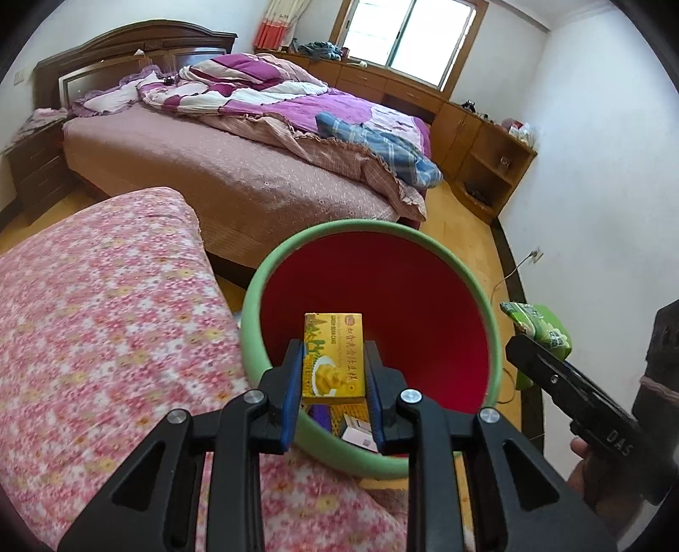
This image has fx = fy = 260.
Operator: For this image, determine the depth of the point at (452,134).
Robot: 83.4 in
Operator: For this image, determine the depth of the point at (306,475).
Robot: 4.9 in
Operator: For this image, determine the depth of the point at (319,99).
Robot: 48.2 in
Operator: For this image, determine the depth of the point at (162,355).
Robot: 5.9 in
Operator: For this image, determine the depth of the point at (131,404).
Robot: 4.7 in
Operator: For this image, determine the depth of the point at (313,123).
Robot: 26.5 in
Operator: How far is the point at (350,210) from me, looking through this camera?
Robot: 21.9 in
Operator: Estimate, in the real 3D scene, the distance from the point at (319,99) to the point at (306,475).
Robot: 62.7 in
